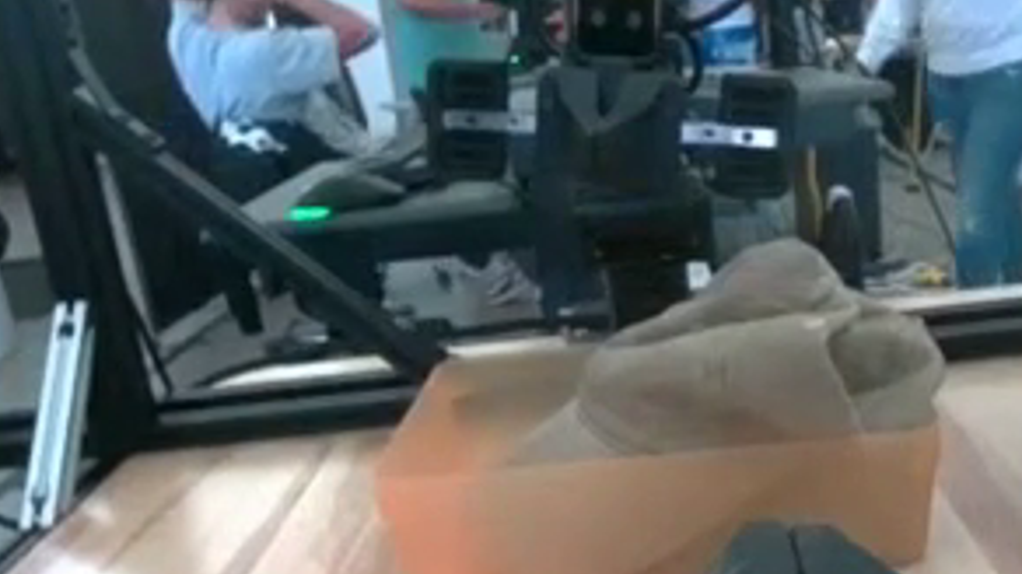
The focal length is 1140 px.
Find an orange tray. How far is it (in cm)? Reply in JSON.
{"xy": [603, 516], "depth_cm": 49.8}
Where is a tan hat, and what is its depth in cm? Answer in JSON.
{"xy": [740, 341], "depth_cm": 48.2}
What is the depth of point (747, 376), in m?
0.48
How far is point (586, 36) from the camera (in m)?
0.59
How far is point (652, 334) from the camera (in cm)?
54.9
